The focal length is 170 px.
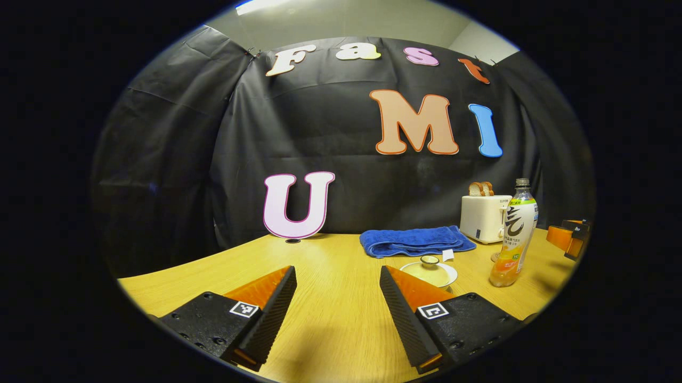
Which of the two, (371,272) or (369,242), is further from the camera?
(369,242)

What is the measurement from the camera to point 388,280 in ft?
0.384

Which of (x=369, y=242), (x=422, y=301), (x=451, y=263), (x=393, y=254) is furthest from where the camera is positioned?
(x=369, y=242)

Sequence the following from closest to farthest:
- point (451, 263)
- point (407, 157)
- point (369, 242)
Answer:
point (451, 263) → point (369, 242) → point (407, 157)

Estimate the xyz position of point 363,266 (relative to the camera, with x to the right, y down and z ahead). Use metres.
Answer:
(0.053, 0.191, 0.366)

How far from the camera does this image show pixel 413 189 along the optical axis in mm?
627

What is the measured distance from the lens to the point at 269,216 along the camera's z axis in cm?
64.1

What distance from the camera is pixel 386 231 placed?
1.834 feet

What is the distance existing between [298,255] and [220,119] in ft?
2.700

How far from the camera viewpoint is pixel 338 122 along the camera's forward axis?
631 mm

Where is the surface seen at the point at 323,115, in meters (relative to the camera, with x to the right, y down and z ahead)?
(-0.072, -0.377, 0.635)

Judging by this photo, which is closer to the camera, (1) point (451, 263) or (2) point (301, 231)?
(1) point (451, 263)

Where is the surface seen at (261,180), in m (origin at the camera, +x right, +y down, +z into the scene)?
(-0.349, -0.074, 0.687)

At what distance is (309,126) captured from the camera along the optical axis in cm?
65.5

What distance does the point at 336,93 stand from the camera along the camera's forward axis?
0.611 m

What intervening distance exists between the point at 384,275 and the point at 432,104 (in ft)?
2.439

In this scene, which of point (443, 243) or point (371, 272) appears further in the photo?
point (443, 243)

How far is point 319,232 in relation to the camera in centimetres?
70.9

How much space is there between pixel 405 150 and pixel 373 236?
14.80 inches

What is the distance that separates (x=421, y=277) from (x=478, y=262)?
258 mm

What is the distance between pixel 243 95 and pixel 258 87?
92 millimetres

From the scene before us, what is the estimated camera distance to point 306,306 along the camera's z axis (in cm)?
20.6

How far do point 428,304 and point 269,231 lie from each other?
646 mm
